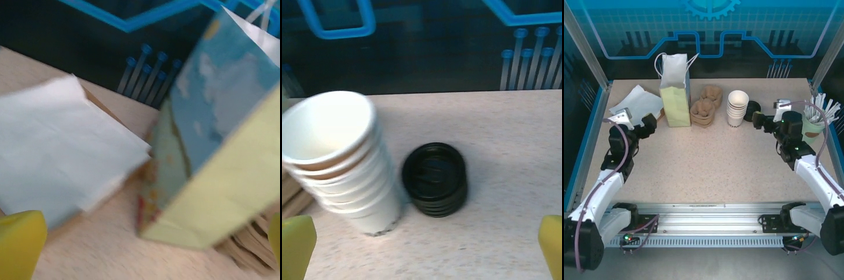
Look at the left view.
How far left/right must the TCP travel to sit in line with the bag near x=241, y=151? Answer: right 7.6 centimeters
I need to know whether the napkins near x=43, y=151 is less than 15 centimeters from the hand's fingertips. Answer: no
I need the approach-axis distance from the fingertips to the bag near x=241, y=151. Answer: ~11.1 centimeters
